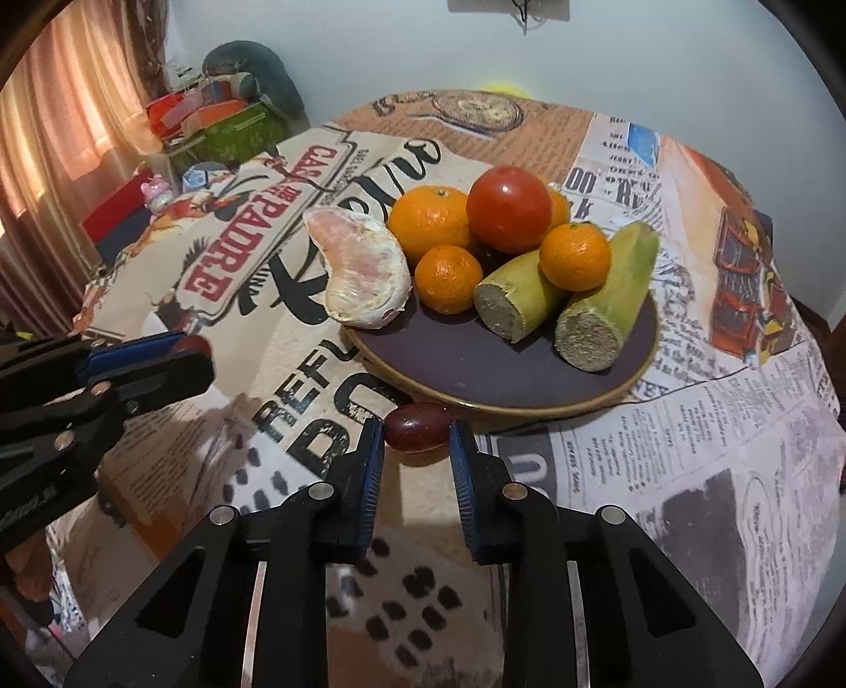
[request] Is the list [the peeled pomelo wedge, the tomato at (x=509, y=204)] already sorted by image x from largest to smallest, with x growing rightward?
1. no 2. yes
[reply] 1. no
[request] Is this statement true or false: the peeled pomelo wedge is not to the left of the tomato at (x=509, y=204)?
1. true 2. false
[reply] 2. false
